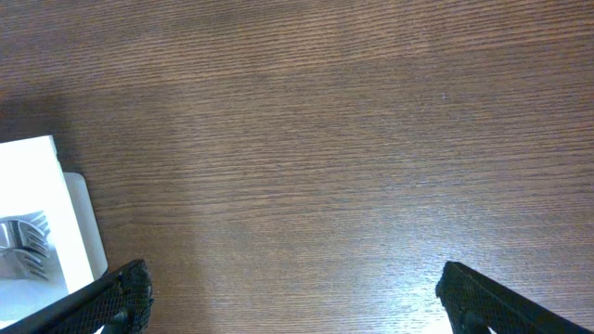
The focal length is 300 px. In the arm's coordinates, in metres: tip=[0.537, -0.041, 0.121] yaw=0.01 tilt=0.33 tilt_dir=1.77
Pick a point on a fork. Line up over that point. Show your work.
Fork: pixel (21, 264)
Where the gripper would land: (306, 195)
Gap right in the image: about -0.222 m
Gap up in the image: about -0.058 m
Image right, in the arm's axes = (cos(yaw), sin(yaw)) = (cos(0.01), sin(0.01)) = (1.000, 0.010)
Image up, in the arm's axes = (-sin(yaw), cos(yaw)) = (-0.010, 1.000)
Move = gap right * image right + gap up * image up = -0.222 * (1.000, 0.010) + (-0.058) * (-0.010, 1.000) = (-0.221, -0.060) m
New position = tip + move = (0.537, -0.041) + (-0.221, -0.060) = (0.316, -0.101) m
Distance to move = sqrt((-0.221)^2 + (-0.060)^2) = 0.229 m
Lined up before the move (within 0.02 m)? 0.229 >= 0.02, so no
